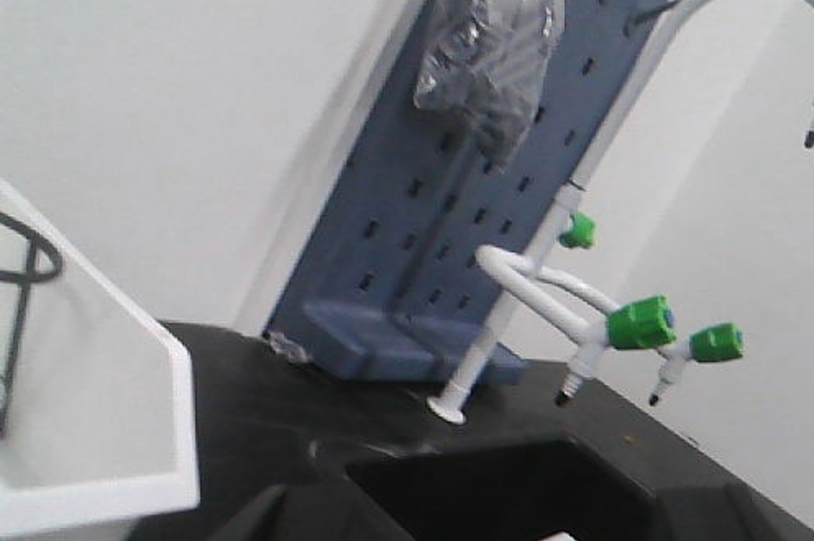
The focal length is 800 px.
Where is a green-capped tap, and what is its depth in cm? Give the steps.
Pixel: (644, 325)
Edges: (607, 333), (674, 317)
Size in the image = √((674 − 607)² + (333 − 317)²) = 69 px
Physical size ≈ 5.7 cm
Depth = focal length × physical size / size in the image = 800 × 5.7 / 69 = 66.1 cm
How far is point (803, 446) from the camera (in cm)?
133.9
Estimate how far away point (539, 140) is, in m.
0.976
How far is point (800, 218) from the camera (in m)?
1.347
